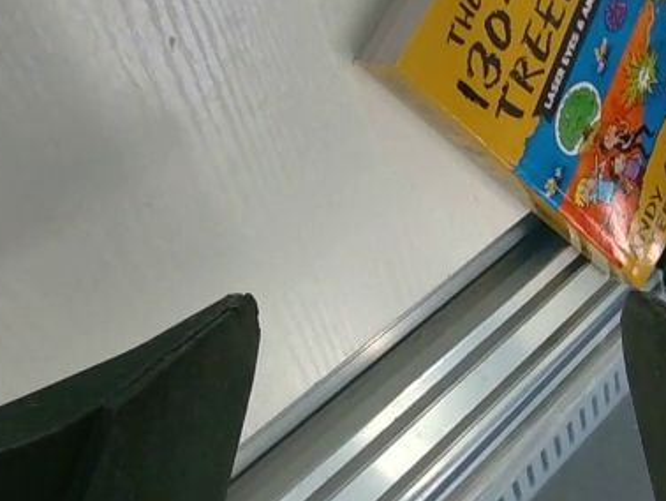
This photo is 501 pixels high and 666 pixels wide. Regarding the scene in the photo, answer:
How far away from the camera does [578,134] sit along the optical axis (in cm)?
25.8

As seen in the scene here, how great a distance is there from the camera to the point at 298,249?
22.6cm

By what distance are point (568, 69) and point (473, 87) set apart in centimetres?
4.9

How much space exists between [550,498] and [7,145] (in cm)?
32.6

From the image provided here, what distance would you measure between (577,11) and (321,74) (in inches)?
3.94

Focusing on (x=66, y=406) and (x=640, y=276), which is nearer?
(x=66, y=406)

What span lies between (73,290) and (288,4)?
0.316 ft

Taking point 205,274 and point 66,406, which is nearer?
point 66,406

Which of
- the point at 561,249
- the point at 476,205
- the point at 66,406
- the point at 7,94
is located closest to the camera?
the point at 66,406

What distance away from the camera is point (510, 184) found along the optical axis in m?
0.265

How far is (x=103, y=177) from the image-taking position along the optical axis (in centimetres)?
18.4

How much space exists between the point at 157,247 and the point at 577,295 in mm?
215

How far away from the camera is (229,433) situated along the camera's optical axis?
137 millimetres

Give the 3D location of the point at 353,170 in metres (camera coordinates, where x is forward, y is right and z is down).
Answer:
(0.228, 0.007, -0.027)

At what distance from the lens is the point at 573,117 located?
252 millimetres

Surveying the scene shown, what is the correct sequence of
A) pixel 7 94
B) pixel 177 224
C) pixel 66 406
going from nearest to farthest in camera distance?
pixel 66 406 < pixel 7 94 < pixel 177 224

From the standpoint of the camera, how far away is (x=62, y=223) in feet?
0.597

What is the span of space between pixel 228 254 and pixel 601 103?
6.18 inches

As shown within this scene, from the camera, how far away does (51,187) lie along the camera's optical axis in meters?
0.177

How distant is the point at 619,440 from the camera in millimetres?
406

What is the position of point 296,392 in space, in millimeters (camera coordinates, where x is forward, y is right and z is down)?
(246, -12, 49)

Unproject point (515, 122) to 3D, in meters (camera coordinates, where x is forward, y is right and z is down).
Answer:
(0.235, 0.064, -0.045)

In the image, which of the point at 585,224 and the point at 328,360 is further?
the point at 585,224
